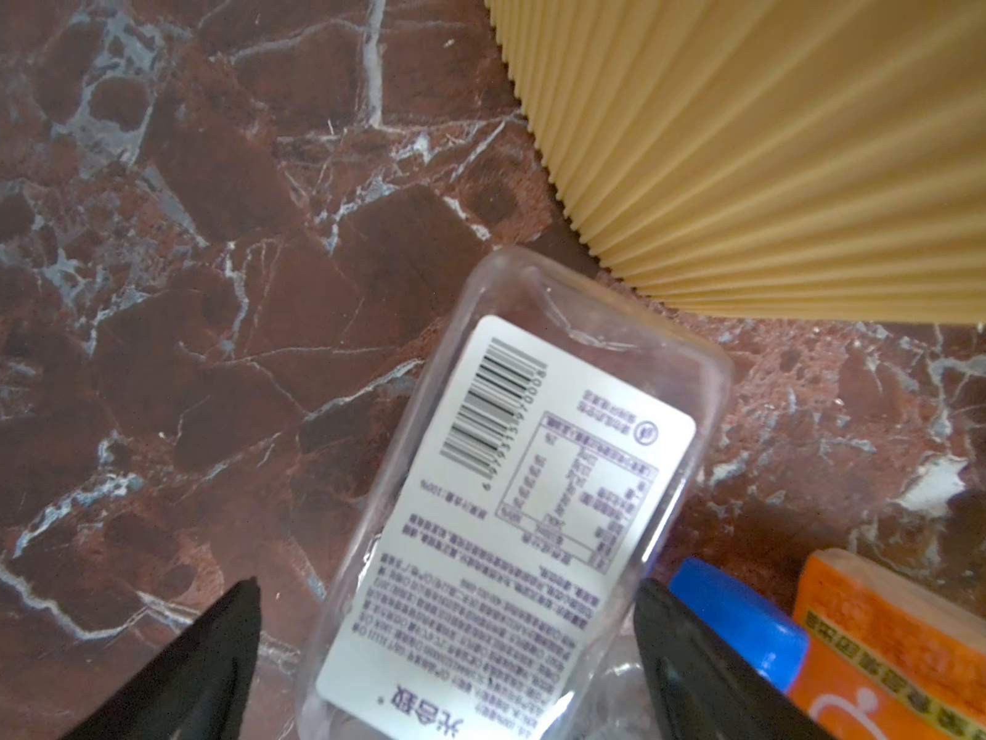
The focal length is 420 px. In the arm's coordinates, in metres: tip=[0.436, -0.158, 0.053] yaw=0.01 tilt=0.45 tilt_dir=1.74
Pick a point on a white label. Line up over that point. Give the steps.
White label: pixel (524, 501)
Spot straight below the gripper: (443, 600)
Offset right in the picture ≈ 0.018 m
Offset up in the picture ≈ 0.023 m
Picture right, in the arm's axes = (cos(yaw), sin(yaw)) = (cos(0.01), sin(0.01)) = (1.000, 0.010)
Picture up, in the arm's axes = (-sin(yaw), cos(yaw)) = (-0.010, 1.000)
Move = offset right · picture right + offset up · picture up = 0.018 · (1.000, 0.010) + 0.023 · (-0.010, 1.000) = (0.018, 0.023) m
Target = tip + move = (0.436, -0.158) + (0.018, 0.023) = (0.454, -0.135) m
Length of the move = √(0.018² + 0.023²) = 0.029 m
Already lined up (within 0.02 m)? 0.029 ≥ 0.02, so no
